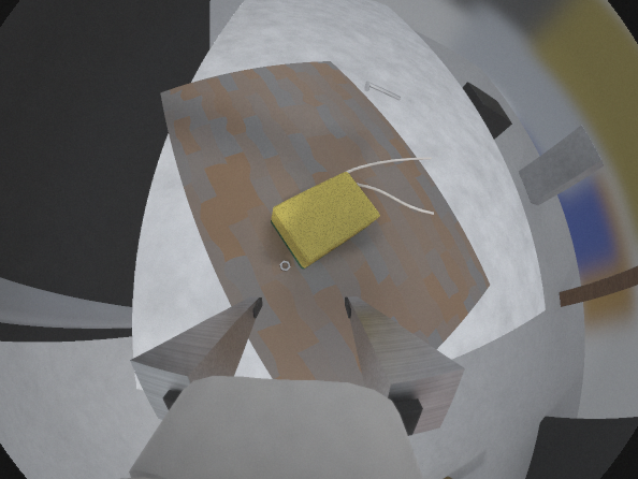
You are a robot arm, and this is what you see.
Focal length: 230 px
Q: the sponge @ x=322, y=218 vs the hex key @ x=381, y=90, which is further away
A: Between the sponge @ x=322, y=218 and the hex key @ x=381, y=90, the one lying at greater depth is the hex key.
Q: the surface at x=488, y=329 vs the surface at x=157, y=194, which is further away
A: Between the surface at x=488, y=329 and the surface at x=157, y=194, the one lying at greater depth is the surface at x=488, y=329.
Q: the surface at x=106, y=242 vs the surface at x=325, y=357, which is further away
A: Between the surface at x=106, y=242 and the surface at x=325, y=357, the one lying at greater depth is the surface at x=106, y=242.
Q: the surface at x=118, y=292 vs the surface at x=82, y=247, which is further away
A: Between the surface at x=118, y=292 and the surface at x=82, y=247, the one lying at greater depth is the surface at x=118, y=292.
